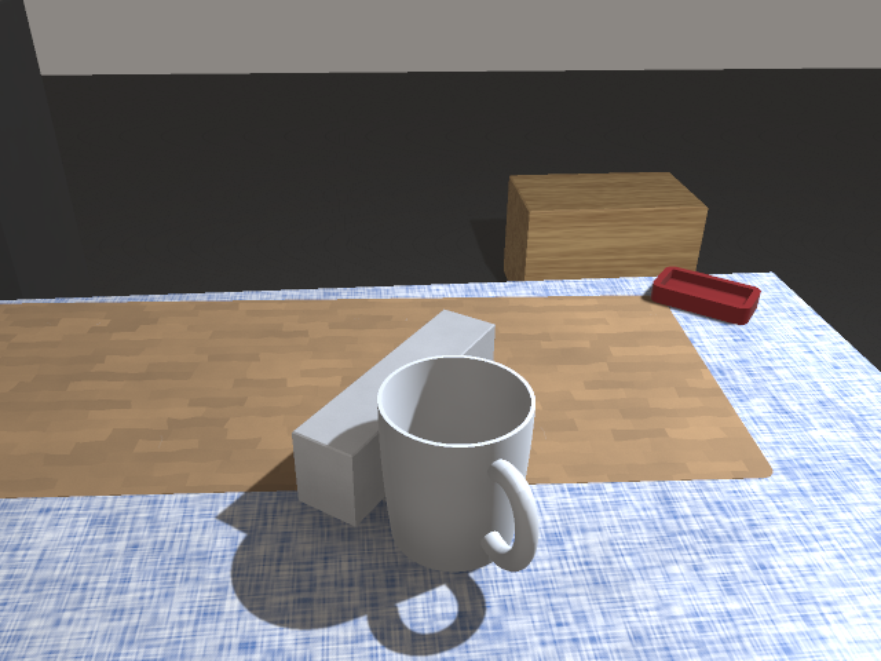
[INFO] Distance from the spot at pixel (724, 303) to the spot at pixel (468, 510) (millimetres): 316 millimeters
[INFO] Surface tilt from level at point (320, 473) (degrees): 90°
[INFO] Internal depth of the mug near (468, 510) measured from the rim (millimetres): 72 millimeters
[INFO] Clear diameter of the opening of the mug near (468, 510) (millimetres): 67 millimeters
